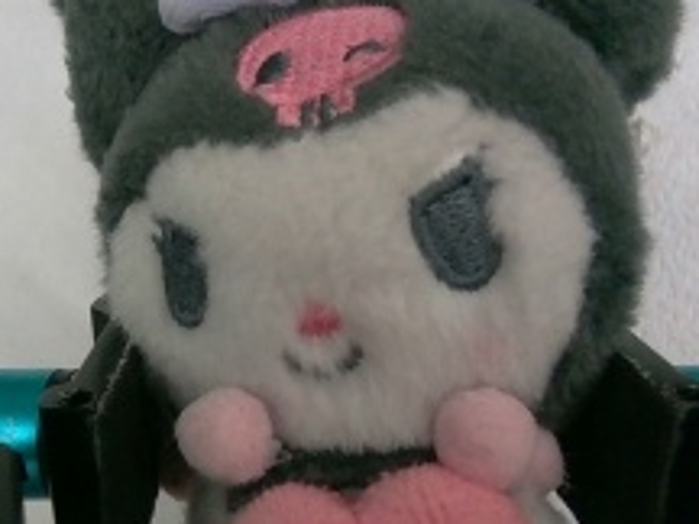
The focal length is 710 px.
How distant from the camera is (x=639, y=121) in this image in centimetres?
17.1

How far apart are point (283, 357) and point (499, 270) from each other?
2.4 centimetres

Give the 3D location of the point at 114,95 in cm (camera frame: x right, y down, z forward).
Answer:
(-2.9, -2.0, 8.4)

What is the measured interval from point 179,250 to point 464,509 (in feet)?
0.130

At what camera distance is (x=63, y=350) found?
16.8 cm

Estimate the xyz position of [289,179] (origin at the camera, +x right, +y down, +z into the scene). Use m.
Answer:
(-0.006, -0.008, 0.072)

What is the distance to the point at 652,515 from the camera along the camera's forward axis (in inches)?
3.09

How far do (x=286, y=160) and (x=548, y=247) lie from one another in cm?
2.8

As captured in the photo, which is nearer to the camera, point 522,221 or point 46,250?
point 522,221

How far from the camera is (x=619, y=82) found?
0.082 metres

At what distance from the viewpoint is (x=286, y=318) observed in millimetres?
74

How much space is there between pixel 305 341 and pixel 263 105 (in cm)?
2.5

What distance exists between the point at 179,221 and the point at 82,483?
3.0cm

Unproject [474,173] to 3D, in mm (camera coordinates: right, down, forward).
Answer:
(12, -9, 72)

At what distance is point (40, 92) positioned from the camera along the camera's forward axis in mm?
196

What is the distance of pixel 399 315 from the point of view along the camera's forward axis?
0.239ft

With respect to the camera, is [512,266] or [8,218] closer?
[512,266]

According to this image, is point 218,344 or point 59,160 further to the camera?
point 59,160

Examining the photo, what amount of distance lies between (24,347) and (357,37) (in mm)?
133

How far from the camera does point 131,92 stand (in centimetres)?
8.4

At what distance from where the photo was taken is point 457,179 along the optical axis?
7.2cm
